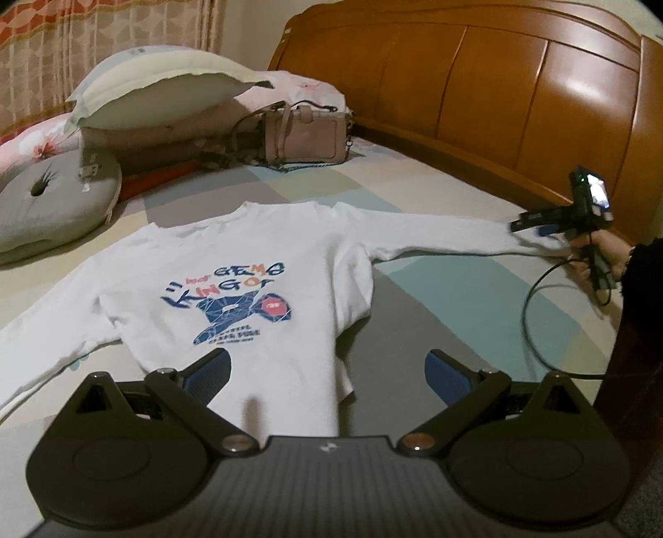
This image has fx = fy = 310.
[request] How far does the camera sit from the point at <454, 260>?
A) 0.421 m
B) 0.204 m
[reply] A)
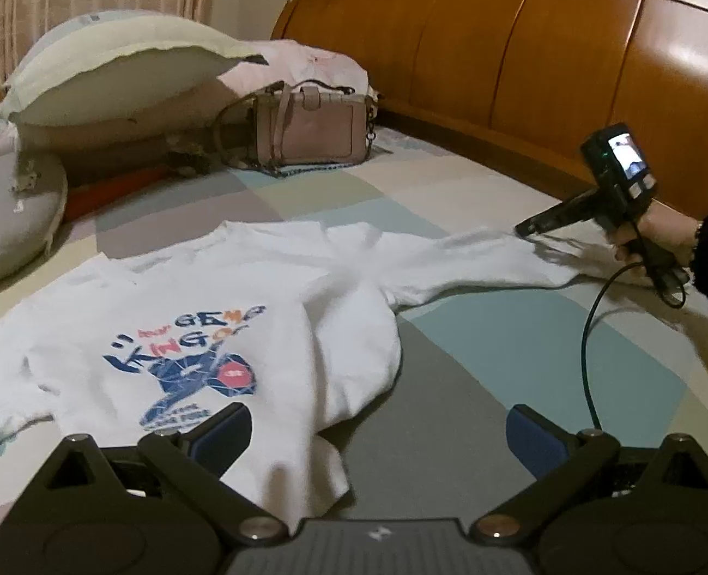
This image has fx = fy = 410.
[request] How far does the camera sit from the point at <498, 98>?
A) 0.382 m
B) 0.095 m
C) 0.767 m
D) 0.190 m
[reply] C)
